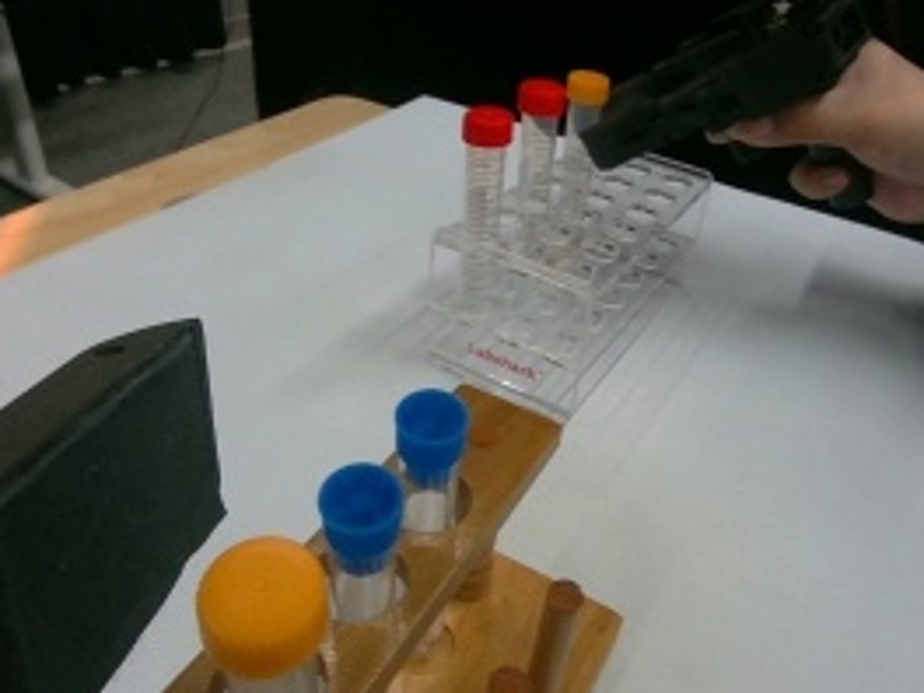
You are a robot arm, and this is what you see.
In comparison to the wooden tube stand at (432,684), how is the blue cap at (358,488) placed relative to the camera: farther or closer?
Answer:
closer
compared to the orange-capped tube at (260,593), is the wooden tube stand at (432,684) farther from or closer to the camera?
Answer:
farther
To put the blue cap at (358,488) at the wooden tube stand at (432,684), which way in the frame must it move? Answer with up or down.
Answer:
down
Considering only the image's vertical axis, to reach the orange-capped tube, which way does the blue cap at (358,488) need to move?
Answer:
down
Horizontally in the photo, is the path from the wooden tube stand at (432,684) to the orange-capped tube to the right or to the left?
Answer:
left
